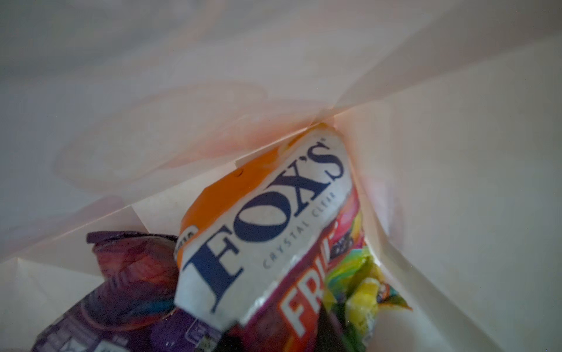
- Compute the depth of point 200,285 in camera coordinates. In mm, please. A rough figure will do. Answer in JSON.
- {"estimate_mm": 67}
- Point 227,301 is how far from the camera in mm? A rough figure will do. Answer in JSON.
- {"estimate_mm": 64}
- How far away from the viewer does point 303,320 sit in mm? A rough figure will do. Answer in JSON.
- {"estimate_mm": 67}
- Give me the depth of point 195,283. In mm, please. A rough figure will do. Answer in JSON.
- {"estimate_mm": 68}
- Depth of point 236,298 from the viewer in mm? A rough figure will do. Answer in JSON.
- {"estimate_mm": 65}
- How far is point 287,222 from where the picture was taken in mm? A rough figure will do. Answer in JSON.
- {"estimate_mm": 79}
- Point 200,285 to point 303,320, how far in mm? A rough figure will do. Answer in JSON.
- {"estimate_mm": 37}
